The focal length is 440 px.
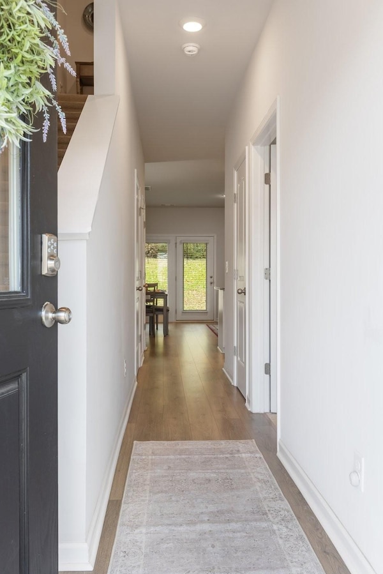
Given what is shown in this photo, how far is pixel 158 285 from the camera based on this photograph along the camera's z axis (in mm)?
10309

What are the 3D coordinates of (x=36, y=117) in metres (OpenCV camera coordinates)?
(-0.37, -0.40, 1.04)

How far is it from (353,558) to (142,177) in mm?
4928

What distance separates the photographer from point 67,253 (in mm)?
1486

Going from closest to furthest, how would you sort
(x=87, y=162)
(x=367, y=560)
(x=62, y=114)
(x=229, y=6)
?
(x=62, y=114), (x=367, y=560), (x=87, y=162), (x=229, y=6)

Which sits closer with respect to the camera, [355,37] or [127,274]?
[355,37]

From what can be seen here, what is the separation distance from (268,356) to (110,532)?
1836mm

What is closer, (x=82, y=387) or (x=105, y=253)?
(x=82, y=387)

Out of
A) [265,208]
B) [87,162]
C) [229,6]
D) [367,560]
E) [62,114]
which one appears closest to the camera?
[62,114]

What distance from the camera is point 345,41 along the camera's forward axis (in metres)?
1.56

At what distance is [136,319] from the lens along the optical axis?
14.2 ft

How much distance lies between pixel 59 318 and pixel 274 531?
1252 millimetres

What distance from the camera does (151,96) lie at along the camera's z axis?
4119 mm

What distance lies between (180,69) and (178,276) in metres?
6.89

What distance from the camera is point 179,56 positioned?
3374 mm

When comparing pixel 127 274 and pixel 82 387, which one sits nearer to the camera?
pixel 82 387

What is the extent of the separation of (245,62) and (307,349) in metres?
2.52

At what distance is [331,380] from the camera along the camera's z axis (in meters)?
1.70

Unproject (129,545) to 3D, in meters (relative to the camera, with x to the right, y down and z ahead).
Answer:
(-0.23, 0.95, 1.62)

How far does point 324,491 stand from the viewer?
1.76 m

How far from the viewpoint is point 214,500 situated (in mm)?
1954

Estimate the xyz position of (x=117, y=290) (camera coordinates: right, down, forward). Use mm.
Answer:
(-432, 22, 2575)

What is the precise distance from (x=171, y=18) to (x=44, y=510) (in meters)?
2.92
